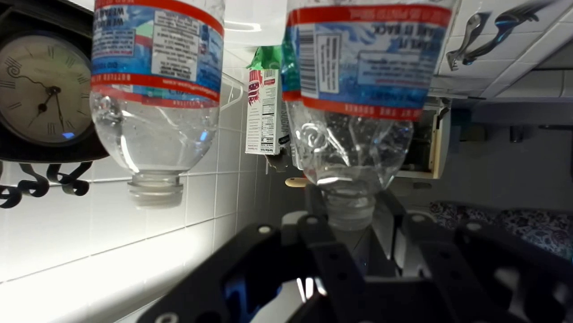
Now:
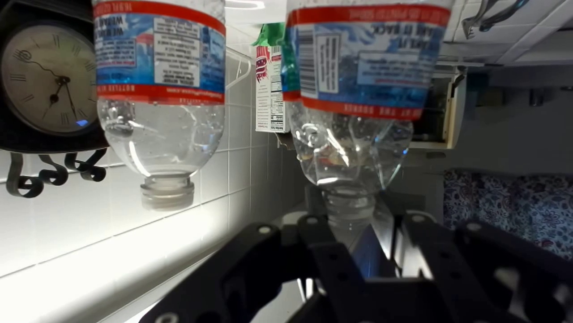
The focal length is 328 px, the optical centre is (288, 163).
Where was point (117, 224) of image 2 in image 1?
[96, 242]
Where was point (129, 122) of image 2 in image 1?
[121, 111]
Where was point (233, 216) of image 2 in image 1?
[219, 241]
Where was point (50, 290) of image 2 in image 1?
[16, 311]
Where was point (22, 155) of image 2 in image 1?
[3, 163]
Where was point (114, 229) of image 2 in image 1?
[92, 248]
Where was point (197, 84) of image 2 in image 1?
[193, 79]
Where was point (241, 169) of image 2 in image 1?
[228, 193]
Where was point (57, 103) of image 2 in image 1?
[44, 112]
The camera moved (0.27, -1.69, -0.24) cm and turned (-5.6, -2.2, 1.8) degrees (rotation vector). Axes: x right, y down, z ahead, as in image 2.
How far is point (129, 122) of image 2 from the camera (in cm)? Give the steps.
In image 1: (121, 111)
Lens distortion: small
Corrected for the turn = (121, 111) rotated by (5.6, 2.2, -1.8) degrees = (131, 84)
Disparity in y = 84 − 122 = -38 px
Pixels from centre = 84 − 163 = -79 px
Depth = (focal length × move down − pixels from centre × move ahead) ÷ disparity = (328 × (-1.69) − (-79) × (-0.24)) ÷ (-38) = (-554.32 − 18.96) ÷ (-38) = -573.28 ÷ (-38) = 15.1 cm
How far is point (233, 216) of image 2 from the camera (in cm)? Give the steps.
In image 1: (219, 241)
Lens distortion: small
Corrected for the turn = (219, 241) rotated by (5.6, 2.2, -1.8) degrees = (235, 209)
Disparity in y = 209 − 216 = -7 px, too small to triangulate
Depth by eye ≈ 86.5 cm
